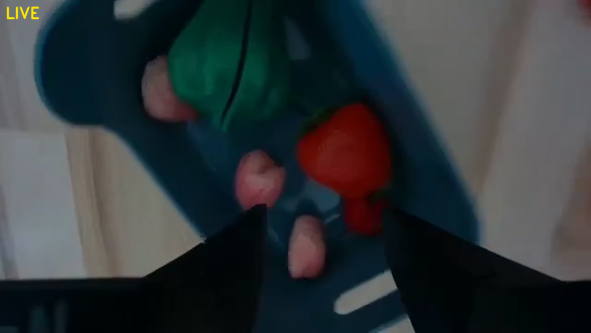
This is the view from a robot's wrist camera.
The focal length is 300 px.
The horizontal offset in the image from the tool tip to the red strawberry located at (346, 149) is 0.011 m to the right.
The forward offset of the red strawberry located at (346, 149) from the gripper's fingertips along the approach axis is 0.026 m.
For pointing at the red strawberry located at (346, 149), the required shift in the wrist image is up.
